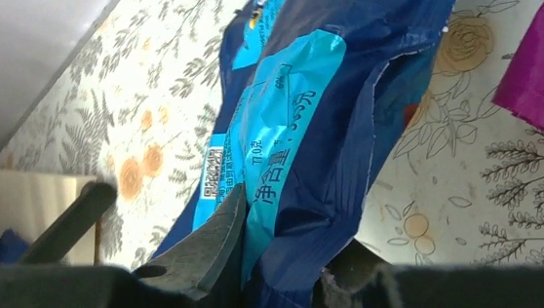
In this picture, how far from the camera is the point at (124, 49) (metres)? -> Roughly 0.408 metres.
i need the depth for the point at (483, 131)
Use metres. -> Roughly 0.184 metres.
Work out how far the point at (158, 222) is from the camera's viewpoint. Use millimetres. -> Roughly 351 millimetres.
